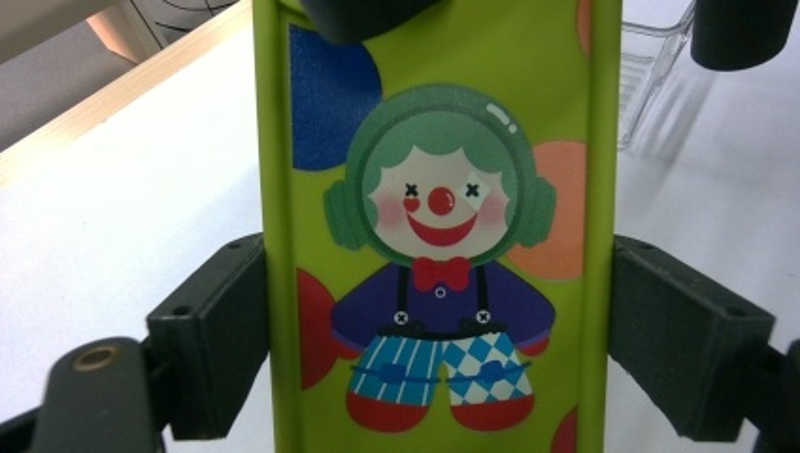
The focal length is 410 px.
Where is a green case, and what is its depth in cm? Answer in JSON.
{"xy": [436, 127], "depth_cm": 7.7}
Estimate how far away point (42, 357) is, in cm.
21.7
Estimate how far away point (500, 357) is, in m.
0.083
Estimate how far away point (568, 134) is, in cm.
7.8
